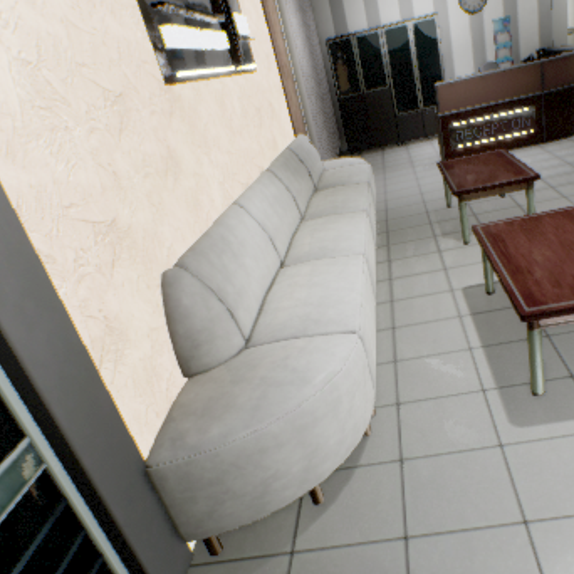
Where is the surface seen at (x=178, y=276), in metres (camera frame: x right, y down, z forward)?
(-0.49, -0.03, 2.67)

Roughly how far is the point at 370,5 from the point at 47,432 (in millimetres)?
11431

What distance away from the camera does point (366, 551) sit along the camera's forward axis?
6.92 ft

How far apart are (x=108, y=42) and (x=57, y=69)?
0.56 m

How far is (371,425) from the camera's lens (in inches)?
114

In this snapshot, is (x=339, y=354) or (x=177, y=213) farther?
(x=177, y=213)

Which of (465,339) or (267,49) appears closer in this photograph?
(465,339)

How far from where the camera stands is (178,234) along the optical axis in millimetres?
3117

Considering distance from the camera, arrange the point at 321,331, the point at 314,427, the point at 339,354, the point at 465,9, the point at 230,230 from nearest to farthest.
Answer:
the point at 314,427 < the point at 339,354 < the point at 321,331 < the point at 230,230 < the point at 465,9

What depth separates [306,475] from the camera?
2.28 m

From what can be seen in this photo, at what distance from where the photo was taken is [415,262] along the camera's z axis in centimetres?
509

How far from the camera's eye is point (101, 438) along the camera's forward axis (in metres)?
1.99

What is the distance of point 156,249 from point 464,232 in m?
3.33

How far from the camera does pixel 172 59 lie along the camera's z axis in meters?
3.45

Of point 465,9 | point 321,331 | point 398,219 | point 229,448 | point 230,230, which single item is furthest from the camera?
point 465,9

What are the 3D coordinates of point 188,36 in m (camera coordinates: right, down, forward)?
(-0.56, -1.51, 3.65)

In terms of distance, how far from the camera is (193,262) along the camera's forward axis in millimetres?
2805

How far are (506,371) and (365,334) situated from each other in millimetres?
945

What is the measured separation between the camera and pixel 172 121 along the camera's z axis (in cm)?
339

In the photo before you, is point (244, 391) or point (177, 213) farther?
point (177, 213)

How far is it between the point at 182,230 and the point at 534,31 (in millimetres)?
10645

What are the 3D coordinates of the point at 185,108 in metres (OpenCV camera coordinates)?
(-0.60, -1.08, 3.65)

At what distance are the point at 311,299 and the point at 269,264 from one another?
605 millimetres
